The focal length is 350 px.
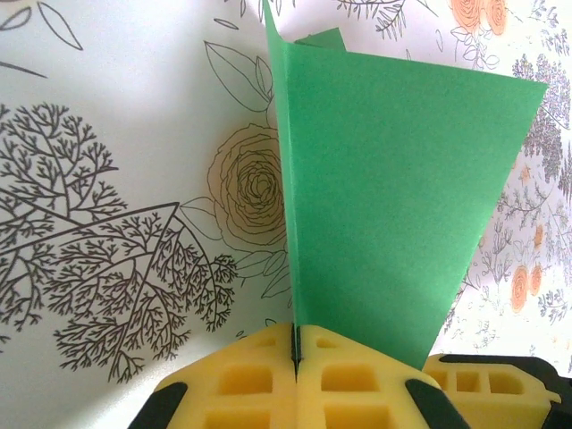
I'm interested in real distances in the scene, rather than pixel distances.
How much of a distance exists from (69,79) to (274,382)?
0.079 meters

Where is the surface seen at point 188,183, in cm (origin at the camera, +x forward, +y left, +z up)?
(9.7, 2.8, 0.9)

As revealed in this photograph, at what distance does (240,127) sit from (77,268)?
5.8 centimetres

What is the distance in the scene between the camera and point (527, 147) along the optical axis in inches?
10.47

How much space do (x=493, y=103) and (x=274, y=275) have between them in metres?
0.082

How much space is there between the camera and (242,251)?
0.110 meters

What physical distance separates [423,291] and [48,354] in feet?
0.326

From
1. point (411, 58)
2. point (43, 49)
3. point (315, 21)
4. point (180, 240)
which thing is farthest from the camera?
point (411, 58)

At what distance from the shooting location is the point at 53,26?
0.075 m

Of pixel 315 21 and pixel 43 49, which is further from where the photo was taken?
pixel 315 21

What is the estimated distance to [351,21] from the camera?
0.438 feet

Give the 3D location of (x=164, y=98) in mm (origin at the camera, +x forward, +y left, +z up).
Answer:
(91, 33, 31)

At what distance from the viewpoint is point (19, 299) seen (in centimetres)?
7.5

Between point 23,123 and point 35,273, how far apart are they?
0.032 metres

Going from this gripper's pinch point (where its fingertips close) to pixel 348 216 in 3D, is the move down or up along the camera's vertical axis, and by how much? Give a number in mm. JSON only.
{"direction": "up", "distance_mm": 34}

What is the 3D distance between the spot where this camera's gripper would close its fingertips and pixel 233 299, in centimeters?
2.5

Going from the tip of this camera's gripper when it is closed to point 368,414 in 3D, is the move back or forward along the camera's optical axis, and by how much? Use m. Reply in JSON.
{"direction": "back", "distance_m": 0.035}

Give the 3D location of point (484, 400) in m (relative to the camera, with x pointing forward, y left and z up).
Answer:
(0.116, -0.066, -0.062)

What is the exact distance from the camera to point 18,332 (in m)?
0.075

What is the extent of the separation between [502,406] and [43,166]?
14.9 centimetres

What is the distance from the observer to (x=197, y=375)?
0.218 feet

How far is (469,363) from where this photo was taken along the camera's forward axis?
13.4cm

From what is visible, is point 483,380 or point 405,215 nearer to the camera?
point 405,215

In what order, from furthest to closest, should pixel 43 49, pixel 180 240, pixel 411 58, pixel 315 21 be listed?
pixel 411 58, pixel 315 21, pixel 180 240, pixel 43 49

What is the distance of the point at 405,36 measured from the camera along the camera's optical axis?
0.156 m

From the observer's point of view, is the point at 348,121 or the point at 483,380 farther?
the point at 483,380

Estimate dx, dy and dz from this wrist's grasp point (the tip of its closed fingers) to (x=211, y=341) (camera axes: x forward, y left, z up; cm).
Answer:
(1.1, 2.5, -0.4)
